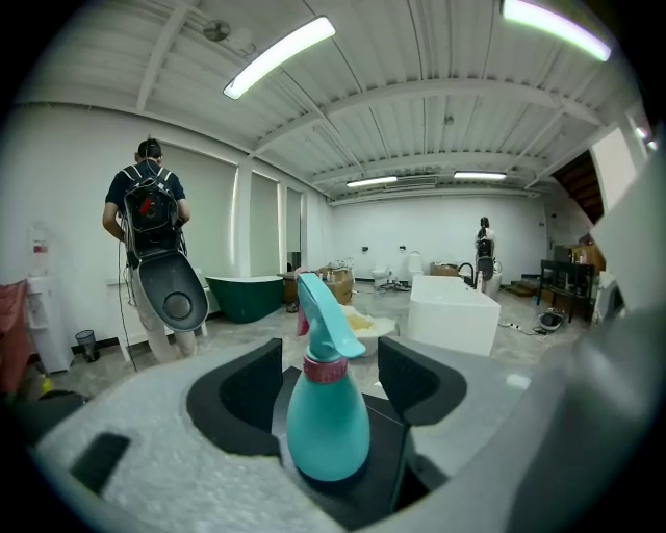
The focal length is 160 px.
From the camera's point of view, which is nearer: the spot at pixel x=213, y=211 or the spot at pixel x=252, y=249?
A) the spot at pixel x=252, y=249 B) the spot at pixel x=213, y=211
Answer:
B) the spot at pixel x=213, y=211
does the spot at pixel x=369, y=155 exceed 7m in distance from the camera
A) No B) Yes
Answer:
A) No
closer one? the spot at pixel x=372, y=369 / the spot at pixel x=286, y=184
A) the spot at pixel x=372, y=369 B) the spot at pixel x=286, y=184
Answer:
A) the spot at pixel x=372, y=369
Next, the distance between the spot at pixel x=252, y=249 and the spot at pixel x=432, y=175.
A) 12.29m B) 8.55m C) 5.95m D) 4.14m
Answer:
D) 4.14m
